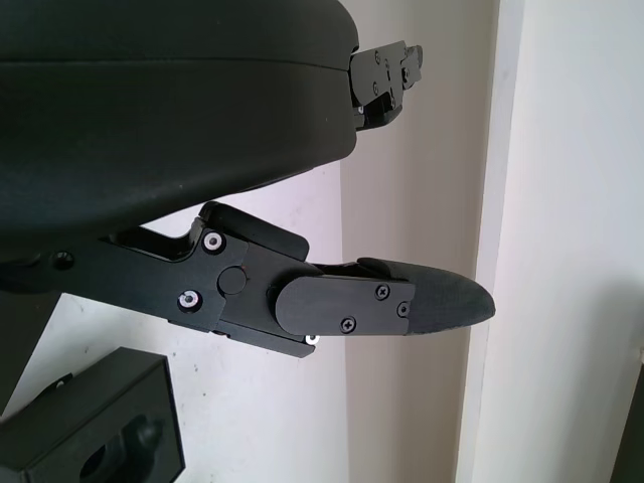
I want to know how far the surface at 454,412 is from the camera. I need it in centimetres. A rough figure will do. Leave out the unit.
60
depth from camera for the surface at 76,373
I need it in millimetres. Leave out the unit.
207
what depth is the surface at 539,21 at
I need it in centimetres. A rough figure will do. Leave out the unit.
42
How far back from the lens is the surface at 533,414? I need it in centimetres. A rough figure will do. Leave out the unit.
60
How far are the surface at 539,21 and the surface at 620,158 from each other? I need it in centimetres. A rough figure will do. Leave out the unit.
18
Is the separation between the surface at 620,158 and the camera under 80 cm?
yes
